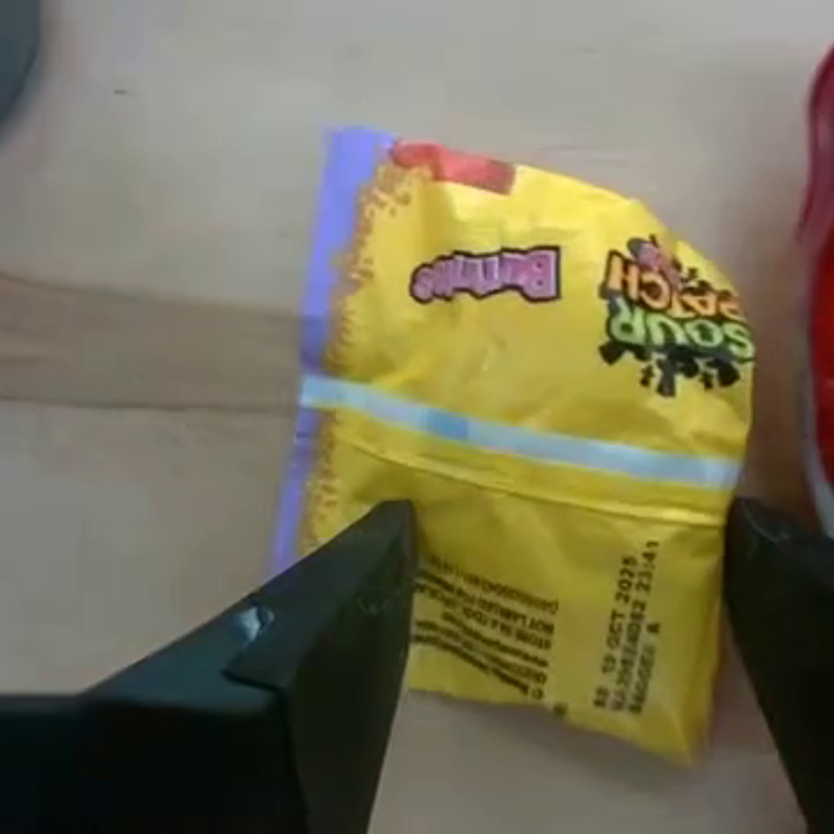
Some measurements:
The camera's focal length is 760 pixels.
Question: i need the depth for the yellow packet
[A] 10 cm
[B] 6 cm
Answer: [A] 10 cm

